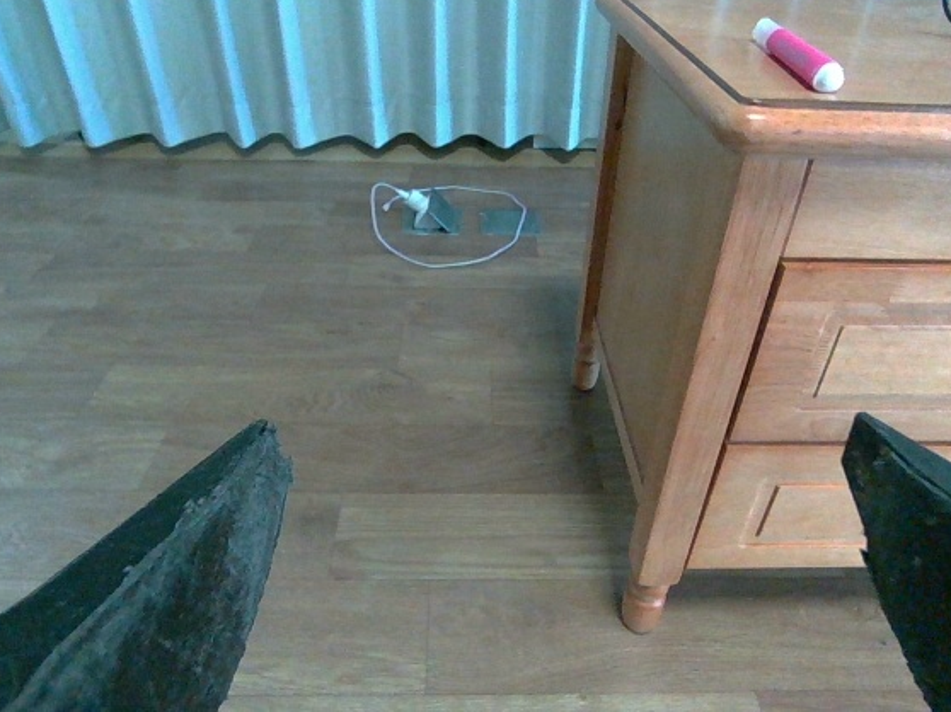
Looking at this photo, what's the depth of the drawer seen at [912, 344]? Answer in a sentence. Relative to the camera, the drawer seen at [912, 344] sits at a depth of 43.5 centimeters.
In the left-right direction, how far is the drawer seen at [912, 344] from the fingers? Answer in a sentence. The lateral move that lines the hand up with the drawer seen at [912, 344] is 26.5 centimeters right.
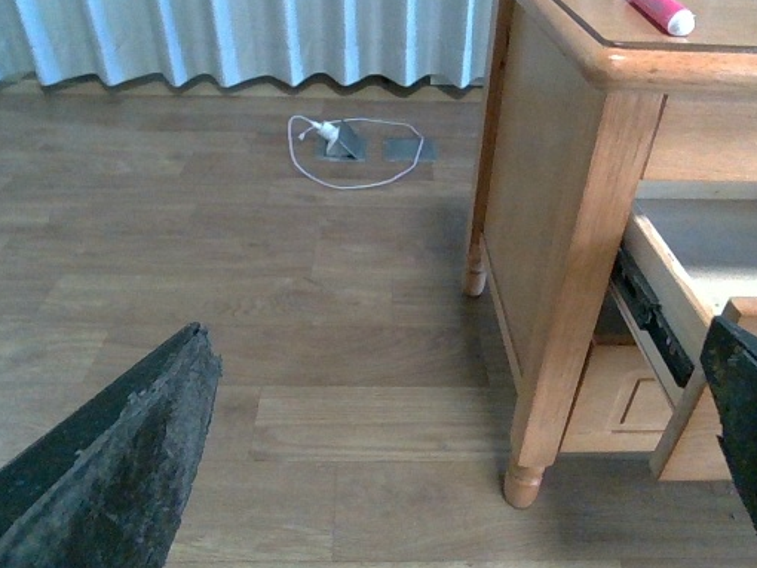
Looking at this photo, what's the depth of the pink marker seen at [653, 2]? Answer in a sentence. Relative to the camera, the pink marker seen at [653, 2] sits at a depth of 38.2 centimeters.
In the left-right direction, how far is the pink marker seen at [653, 2] from the fingers? Answer in a sentence. The lateral move that lines the hand up with the pink marker seen at [653, 2] is 16.1 centimeters right.
